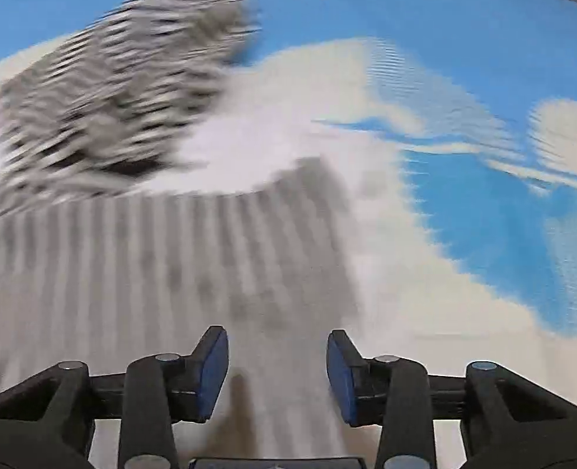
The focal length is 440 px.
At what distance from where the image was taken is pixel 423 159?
0.334 metres

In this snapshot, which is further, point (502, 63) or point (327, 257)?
point (502, 63)

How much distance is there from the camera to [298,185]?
0.970 ft

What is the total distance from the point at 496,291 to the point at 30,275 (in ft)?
0.961

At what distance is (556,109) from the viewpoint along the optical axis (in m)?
0.416

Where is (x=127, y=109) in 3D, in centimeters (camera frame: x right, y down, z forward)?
(-12.7, -9.9, 31.9)

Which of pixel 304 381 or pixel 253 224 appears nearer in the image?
pixel 304 381

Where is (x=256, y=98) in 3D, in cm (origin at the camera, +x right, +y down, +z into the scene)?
(-2.7, -11.7, 36.4)

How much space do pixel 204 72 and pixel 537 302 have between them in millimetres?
300

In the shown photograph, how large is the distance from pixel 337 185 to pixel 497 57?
342mm

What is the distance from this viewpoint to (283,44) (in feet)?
1.428

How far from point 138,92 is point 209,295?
0.194m

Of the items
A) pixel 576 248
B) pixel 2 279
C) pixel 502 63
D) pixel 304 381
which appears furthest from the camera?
pixel 502 63

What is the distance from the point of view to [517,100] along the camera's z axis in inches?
16.28

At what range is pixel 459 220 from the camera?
296 mm

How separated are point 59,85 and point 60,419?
0.366 m

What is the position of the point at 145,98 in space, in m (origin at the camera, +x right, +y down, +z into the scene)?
(-0.114, -0.109, 0.326)

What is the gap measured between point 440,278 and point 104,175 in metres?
0.237

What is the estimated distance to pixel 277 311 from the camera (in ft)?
0.770

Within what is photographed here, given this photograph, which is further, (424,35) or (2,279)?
(424,35)

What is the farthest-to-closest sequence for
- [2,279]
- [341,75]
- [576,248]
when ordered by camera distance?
1. [341,75]
2. [576,248]
3. [2,279]

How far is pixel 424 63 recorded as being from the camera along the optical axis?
0.434 meters

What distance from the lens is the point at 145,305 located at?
22.9 cm
